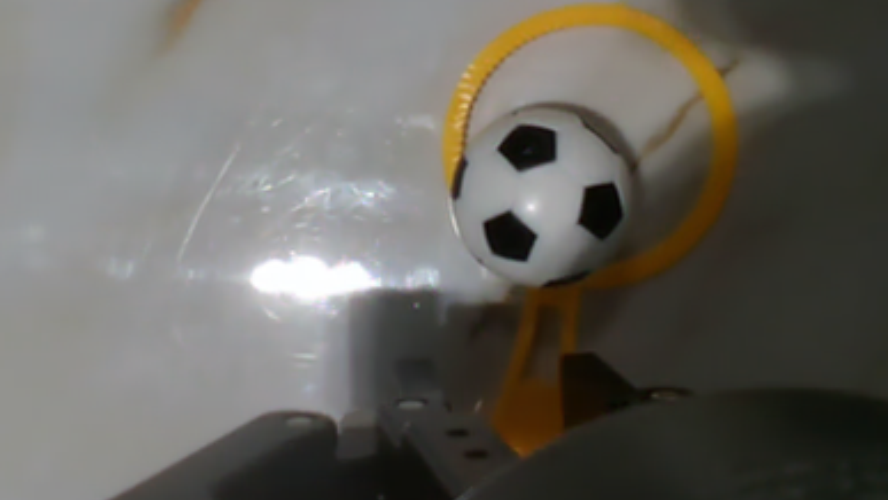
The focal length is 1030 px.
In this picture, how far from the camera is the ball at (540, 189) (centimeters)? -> around 19.3 cm
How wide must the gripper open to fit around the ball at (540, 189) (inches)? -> around 1.3 in
